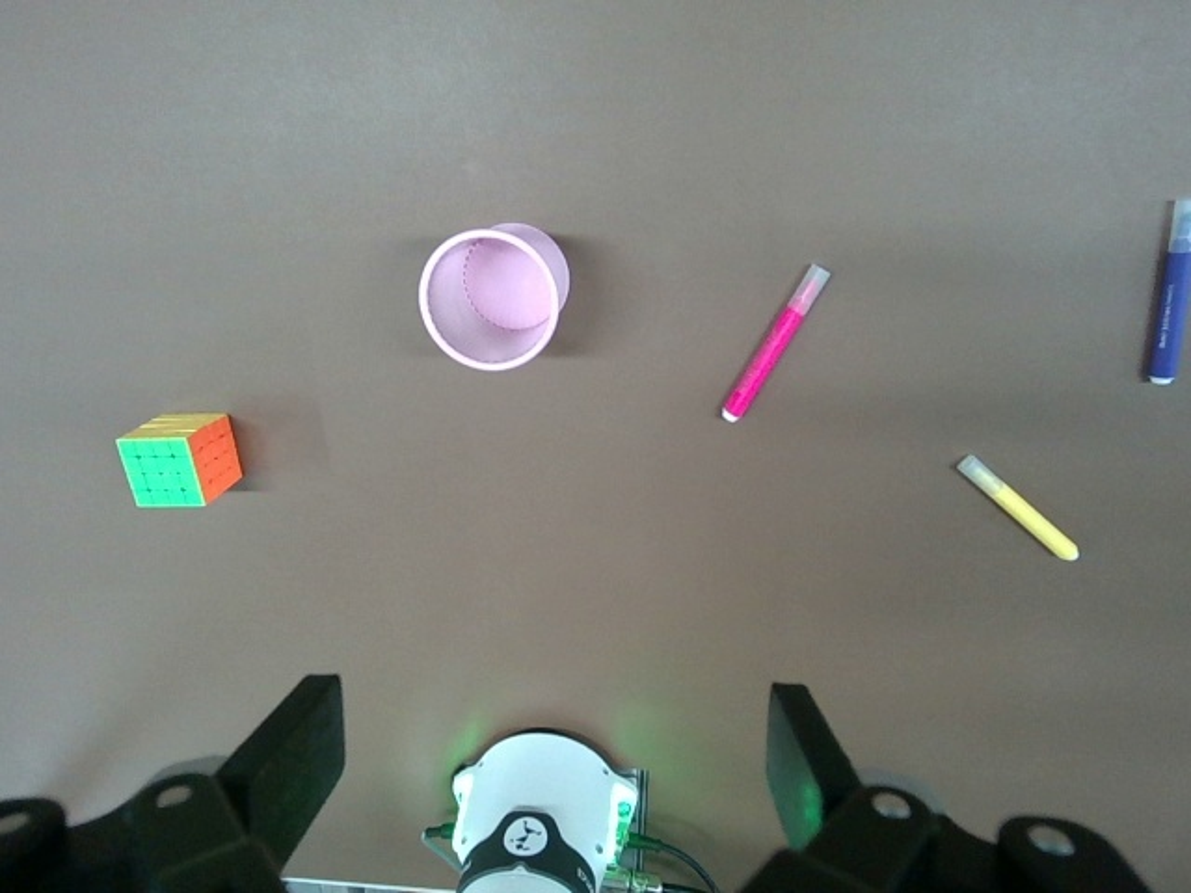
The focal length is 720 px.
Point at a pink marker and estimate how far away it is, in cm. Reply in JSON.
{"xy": [775, 343], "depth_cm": 54.7}
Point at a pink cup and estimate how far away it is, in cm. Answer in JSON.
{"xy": [492, 296], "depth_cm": 55.0}
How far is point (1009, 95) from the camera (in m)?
0.481
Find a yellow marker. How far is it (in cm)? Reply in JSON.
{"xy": [1017, 508], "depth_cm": 58.5}
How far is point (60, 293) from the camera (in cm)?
57.7
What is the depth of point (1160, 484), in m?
0.578
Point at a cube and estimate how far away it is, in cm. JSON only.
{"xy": [181, 458], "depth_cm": 56.1}
